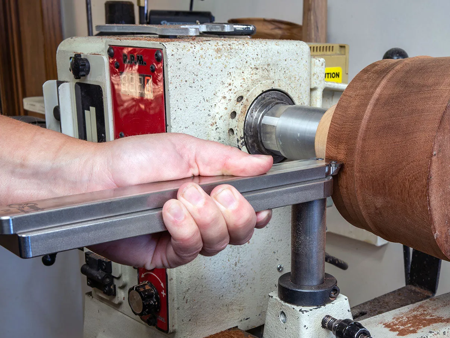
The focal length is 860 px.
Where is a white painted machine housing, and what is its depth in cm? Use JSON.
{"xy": [208, 117], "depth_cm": 97.9}
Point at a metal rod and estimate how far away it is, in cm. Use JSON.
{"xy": [308, 242], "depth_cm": 82.3}
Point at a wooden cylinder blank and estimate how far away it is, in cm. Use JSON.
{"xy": [431, 152], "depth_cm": 75.4}
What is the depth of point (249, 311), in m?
1.080
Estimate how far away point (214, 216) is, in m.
0.778
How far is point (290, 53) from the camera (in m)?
1.040
